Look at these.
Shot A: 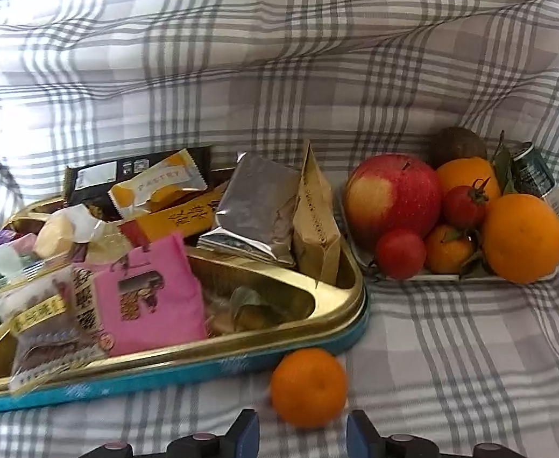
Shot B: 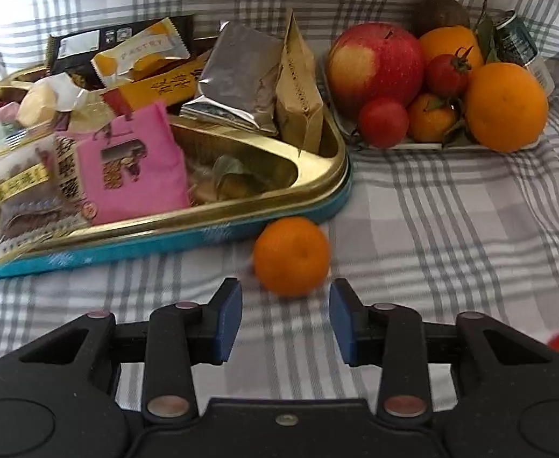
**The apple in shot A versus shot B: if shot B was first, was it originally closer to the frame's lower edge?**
no

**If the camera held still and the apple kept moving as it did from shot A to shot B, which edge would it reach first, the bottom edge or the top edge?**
the top edge

